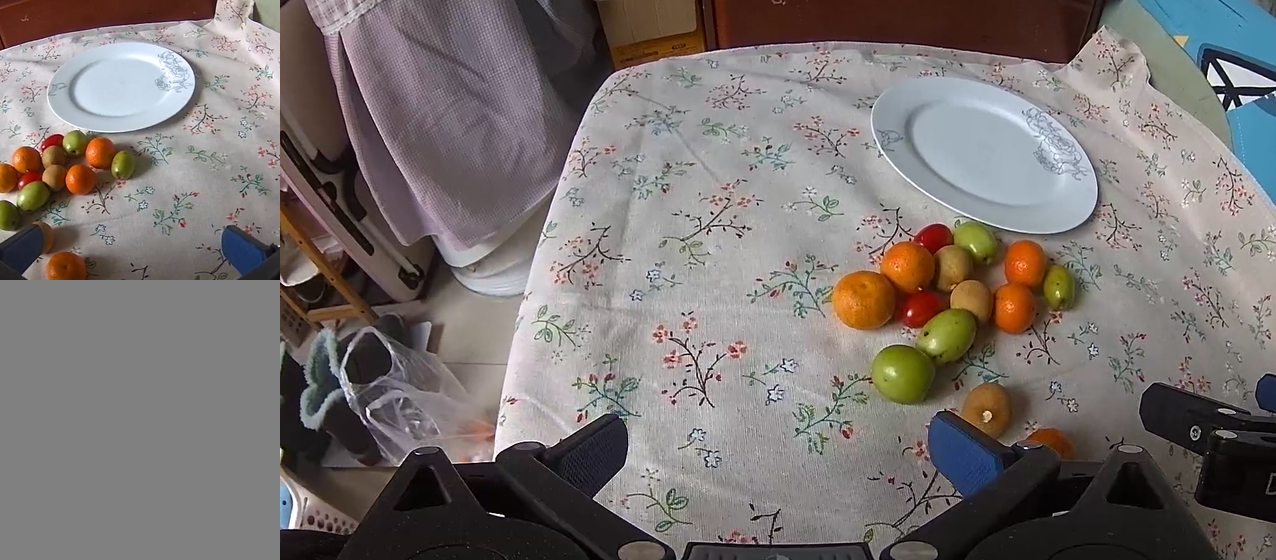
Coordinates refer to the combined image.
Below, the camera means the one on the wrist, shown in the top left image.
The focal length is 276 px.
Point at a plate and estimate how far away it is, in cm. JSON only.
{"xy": [62, 98], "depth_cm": 35.6}
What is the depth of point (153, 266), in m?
0.221
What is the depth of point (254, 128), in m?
0.300
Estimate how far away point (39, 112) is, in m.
0.359
